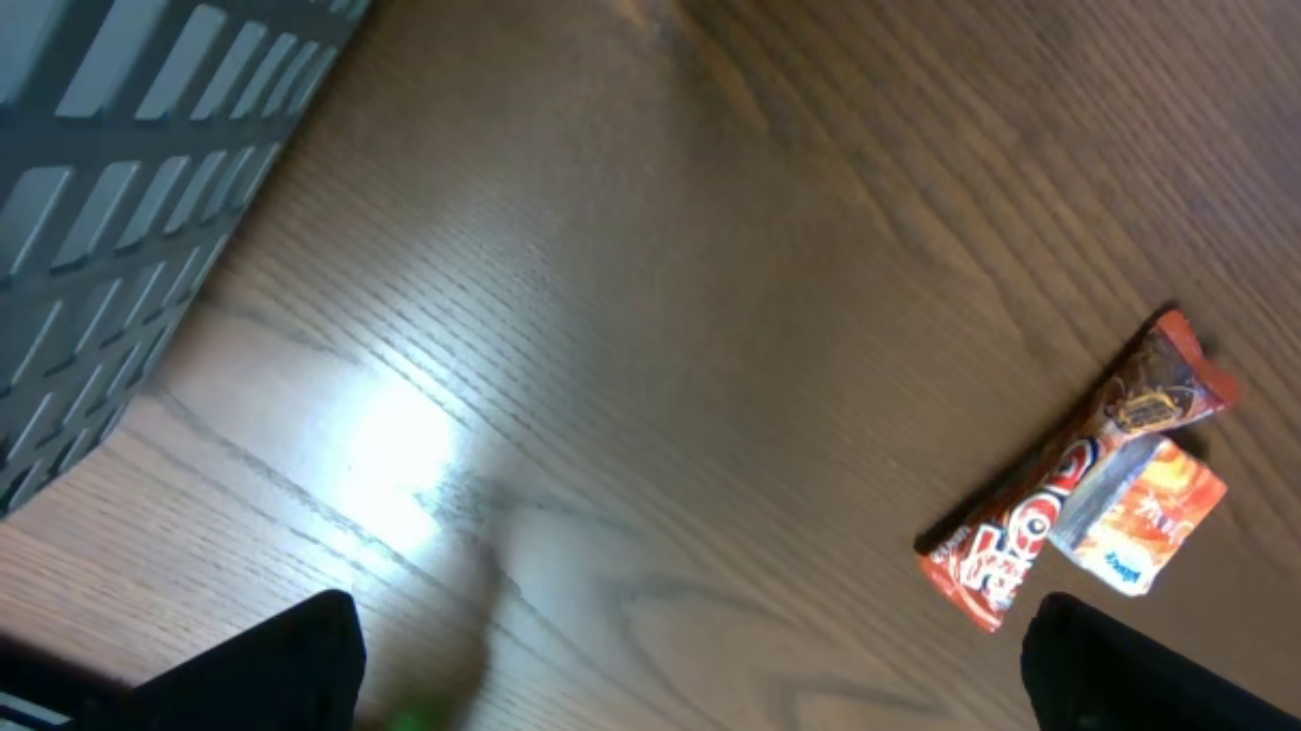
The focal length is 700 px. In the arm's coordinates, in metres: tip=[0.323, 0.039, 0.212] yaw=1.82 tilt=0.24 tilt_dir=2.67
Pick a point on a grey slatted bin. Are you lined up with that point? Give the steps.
Grey slatted bin: pixel (155, 86)
Spot straight below the gripper: (609, 326)
Gap right in the picture ≈ -0.102 m
Gap up in the picture ≈ 0.079 m
Picture right, in the arm's axes = (cos(yaw), sin(yaw)) = (cos(1.82), sin(1.82)) = (-0.247, 0.969)
Picture up, in the arm's axes = (-sin(yaw), cos(yaw)) = (-0.969, -0.247)
Move = gap right × picture right + gap up × picture up = -0.102 × (-0.247, 0.969) + 0.079 × (-0.969, -0.247) = (-0.051, -0.118) m
Target = tip + move = (0.323, 0.039) + (-0.051, -0.118) = (0.272, -0.079) m
Distance to move = √((-0.051)² + (-0.118)²) = 0.129 m
Lined up (within 0.02 m)? 0.129 ≥ 0.02, so no
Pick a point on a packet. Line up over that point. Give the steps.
Packet: pixel (1164, 386)
Spot straight below the gripper: (609, 326)
Gap right in the picture ≈ 0.256 m
Gap up in the picture ≈ -0.028 m
Picture right, in the arm's axes = (cos(yaw), sin(yaw)) = (cos(1.82), sin(1.82)) = (-0.247, 0.969)
Picture up, in the arm's axes = (-sin(yaw), cos(yaw)) = (-0.969, -0.247)
Move = gap right × picture right + gap up × picture up = 0.256 × (-0.247, 0.969) + (-0.028) × (-0.969, -0.247) = (-0.036, 0.255) m
Target = tip + move = (0.323, 0.039) + (-0.036, 0.255) = (0.287, 0.294) m
Distance to move = √((-0.036)² + 0.255²) = 0.258 m
Lined up to begin with (within 0.02 m)? 0.258 ≥ 0.02, so no
